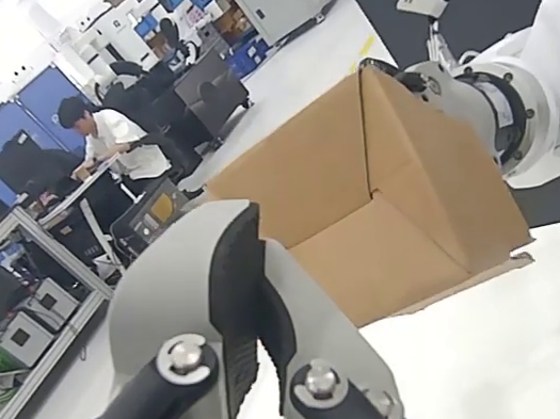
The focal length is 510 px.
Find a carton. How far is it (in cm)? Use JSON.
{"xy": [382, 204], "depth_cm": 16.5}
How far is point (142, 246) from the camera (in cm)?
314.4
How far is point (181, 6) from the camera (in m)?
6.05
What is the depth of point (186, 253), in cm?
10.6
